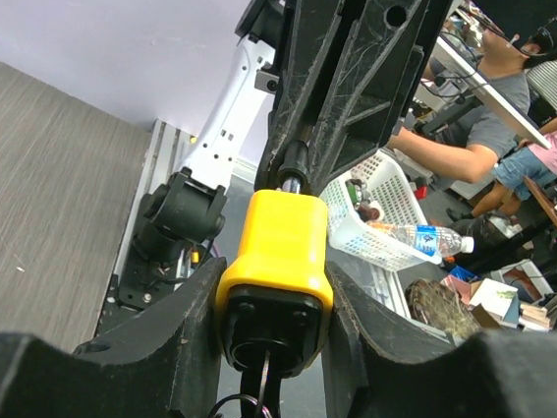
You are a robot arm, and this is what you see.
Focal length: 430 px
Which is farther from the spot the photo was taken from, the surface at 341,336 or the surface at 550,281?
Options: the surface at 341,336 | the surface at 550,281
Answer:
the surface at 550,281
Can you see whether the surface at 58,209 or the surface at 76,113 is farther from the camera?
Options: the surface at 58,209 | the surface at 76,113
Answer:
the surface at 76,113
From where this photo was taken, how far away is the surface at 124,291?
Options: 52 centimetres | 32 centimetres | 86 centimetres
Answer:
52 centimetres
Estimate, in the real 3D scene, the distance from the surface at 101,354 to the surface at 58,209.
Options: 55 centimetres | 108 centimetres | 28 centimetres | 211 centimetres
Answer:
55 centimetres
